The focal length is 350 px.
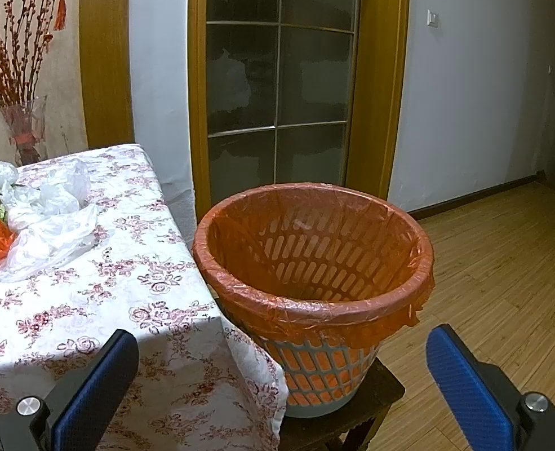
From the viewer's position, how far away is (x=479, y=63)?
175.4 cm

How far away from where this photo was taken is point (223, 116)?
4.883 ft

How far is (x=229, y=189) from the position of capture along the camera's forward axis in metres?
1.671

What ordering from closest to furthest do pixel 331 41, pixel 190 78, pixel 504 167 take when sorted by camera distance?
1. pixel 190 78
2. pixel 331 41
3. pixel 504 167

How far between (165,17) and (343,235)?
91.9 cm

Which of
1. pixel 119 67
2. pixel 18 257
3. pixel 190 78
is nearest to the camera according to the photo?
pixel 18 257

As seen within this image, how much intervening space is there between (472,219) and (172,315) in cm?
231.4

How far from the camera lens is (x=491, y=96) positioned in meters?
1.959

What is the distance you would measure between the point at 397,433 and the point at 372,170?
1.287 m

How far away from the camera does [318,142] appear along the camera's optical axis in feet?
5.903

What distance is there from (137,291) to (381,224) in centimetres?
33.8

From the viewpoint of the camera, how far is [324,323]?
0.292 meters

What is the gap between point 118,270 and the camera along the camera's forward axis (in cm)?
31.1

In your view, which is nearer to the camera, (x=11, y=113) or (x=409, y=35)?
(x=11, y=113)

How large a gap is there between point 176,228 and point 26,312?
19.4cm

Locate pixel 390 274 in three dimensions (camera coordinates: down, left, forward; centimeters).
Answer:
(6.8, -15.8, 46.8)

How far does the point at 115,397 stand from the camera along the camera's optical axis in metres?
0.089

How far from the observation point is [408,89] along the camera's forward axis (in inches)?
62.05

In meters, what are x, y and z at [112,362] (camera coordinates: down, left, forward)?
(0.041, 0.050, 0.090)

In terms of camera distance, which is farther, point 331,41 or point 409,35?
point 331,41

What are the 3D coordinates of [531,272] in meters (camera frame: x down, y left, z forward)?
(0.257, -1.420, 1.561)

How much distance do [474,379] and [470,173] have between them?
8.261ft

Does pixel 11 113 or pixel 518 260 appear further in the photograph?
pixel 518 260
